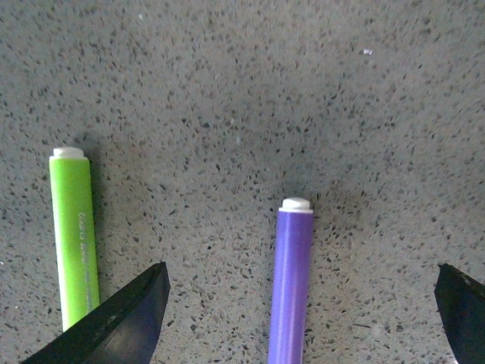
| fingers to the lime-green marker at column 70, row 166 forward along the gripper's axis | 0.055 m |
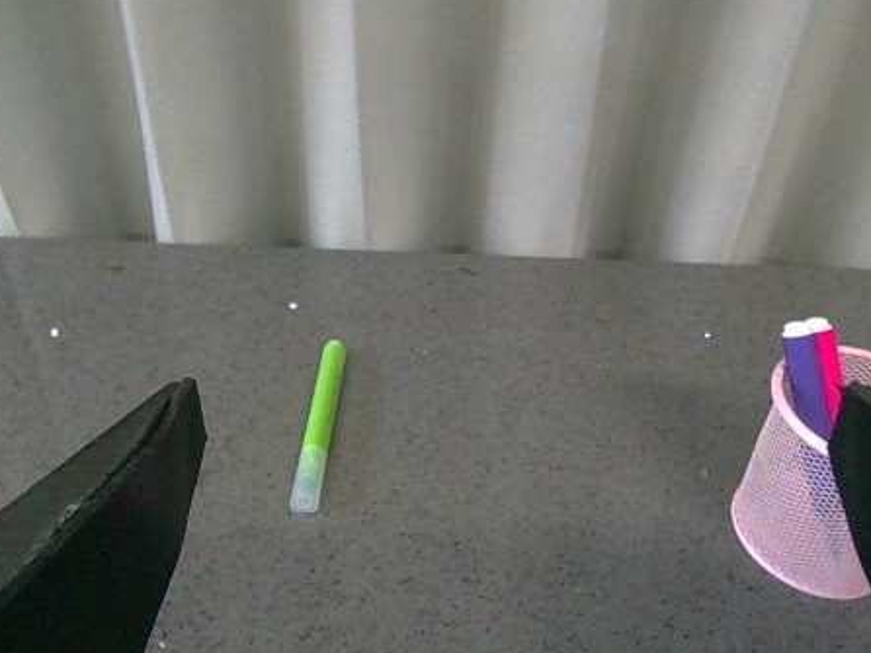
| fingers to the lime-green marker forward along the gripper's axis | 0.233 m |
